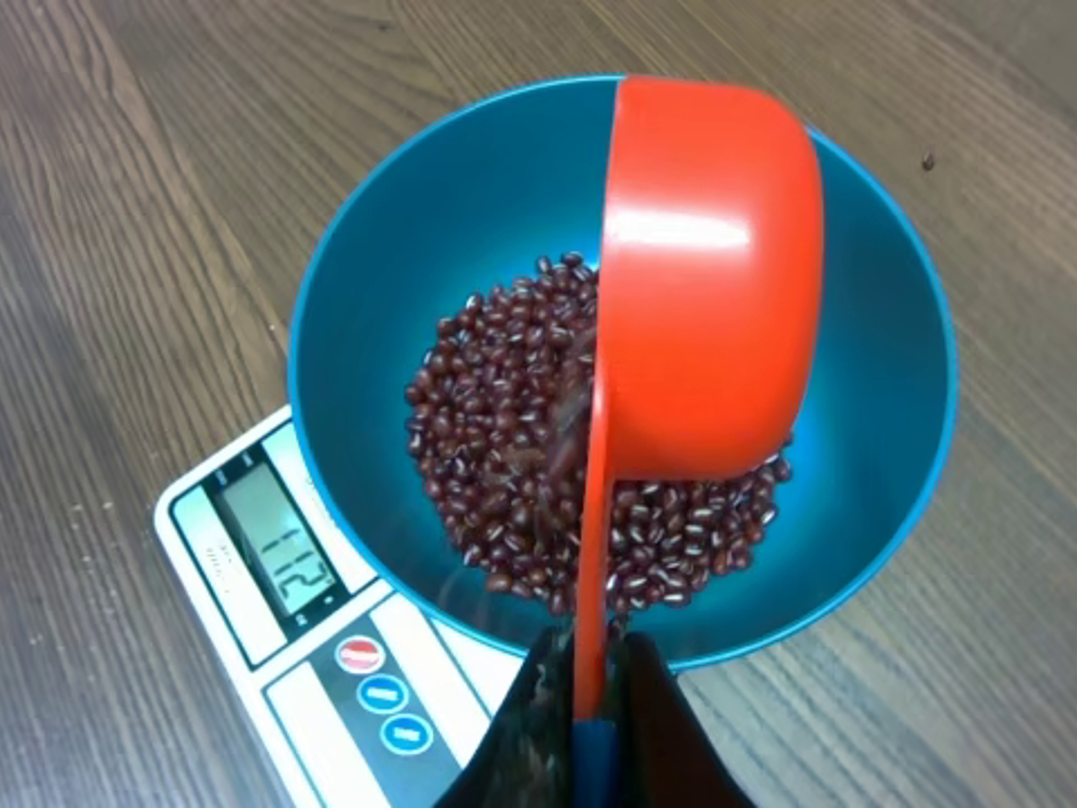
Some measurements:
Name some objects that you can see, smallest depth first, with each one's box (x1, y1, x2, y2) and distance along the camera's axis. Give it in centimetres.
- white digital kitchen scale: [155, 406, 523, 808], 22.5 cm
- blue bowl: [289, 76, 958, 669], 23.2 cm

